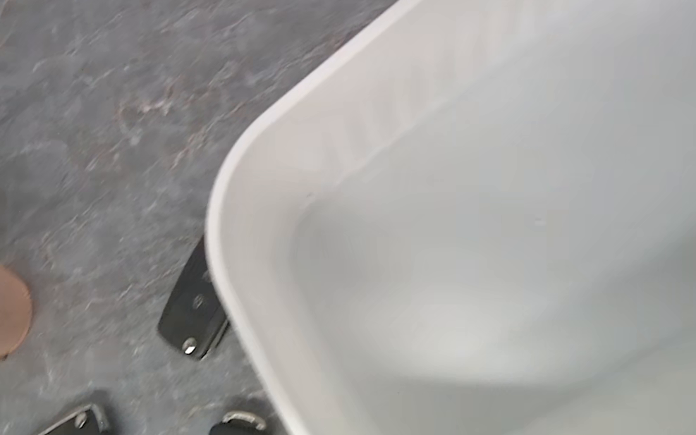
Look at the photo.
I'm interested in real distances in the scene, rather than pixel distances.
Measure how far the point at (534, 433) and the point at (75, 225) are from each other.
261 millimetres.
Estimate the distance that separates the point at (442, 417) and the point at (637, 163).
125 millimetres.
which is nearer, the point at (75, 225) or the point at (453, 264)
The point at (453, 264).
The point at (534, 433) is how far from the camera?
205 millimetres.
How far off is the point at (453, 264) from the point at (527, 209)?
37 millimetres.
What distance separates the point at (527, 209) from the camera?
230 millimetres.
